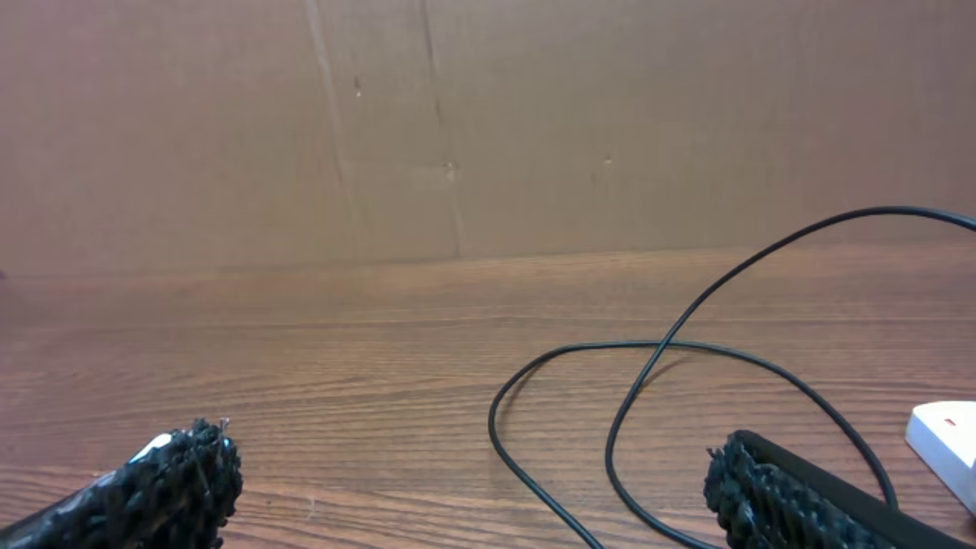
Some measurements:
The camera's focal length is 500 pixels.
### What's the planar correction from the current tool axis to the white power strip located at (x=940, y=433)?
Shift 258 mm to the right and 128 mm down.

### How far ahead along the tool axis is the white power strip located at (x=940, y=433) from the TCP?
145 mm ahead.

